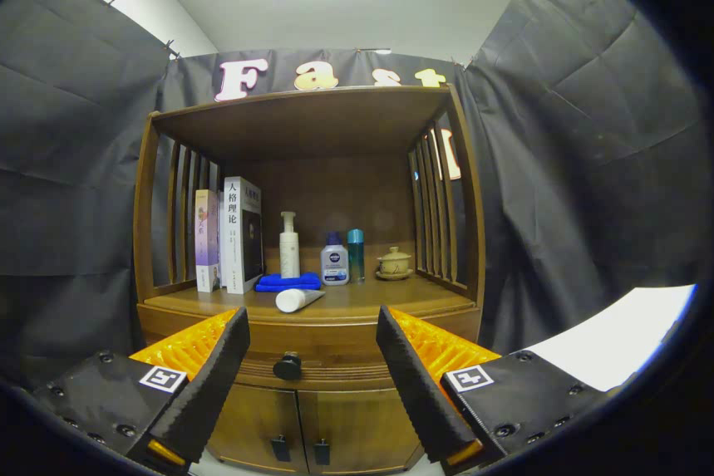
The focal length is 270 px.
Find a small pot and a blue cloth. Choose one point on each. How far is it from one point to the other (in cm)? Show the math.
Small pot: pixel (396, 260), depth ≈ 59.4 cm
Blue cloth: pixel (273, 282), depth ≈ 54.3 cm
Gap in the image plane ≈ 27.4 cm
Depth gap = 59.4 - 54.3 = 5.1 cm
Straight-line distance = sqrt(gap in the image plane^2 + depth gap^2) = sqrt(27.4^2 + 5.1^2) = 27.9 cm
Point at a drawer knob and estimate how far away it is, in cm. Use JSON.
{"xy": [288, 365], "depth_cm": 28.8}
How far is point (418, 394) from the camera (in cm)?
7.0
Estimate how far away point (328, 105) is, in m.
0.467
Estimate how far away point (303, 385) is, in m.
0.307
